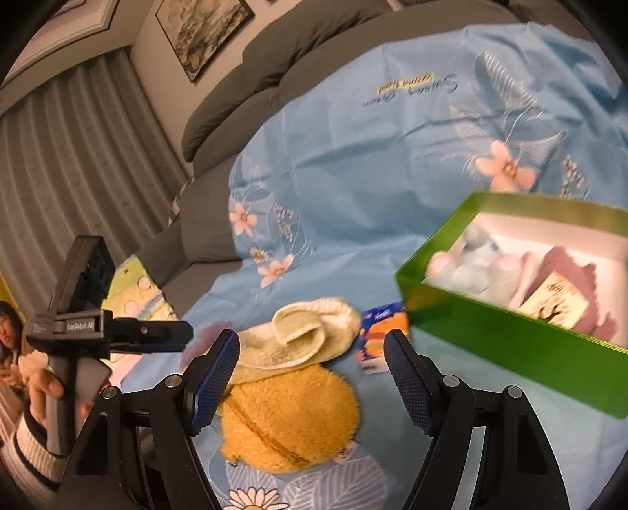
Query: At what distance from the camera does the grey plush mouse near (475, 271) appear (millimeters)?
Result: 169 millimeters.
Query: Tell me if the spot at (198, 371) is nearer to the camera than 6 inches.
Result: Yes.
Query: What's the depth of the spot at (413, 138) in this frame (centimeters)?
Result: 29.6 centimeters.
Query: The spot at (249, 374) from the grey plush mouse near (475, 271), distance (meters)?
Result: 0.214 meters.
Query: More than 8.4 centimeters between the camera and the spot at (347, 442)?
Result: Yes.
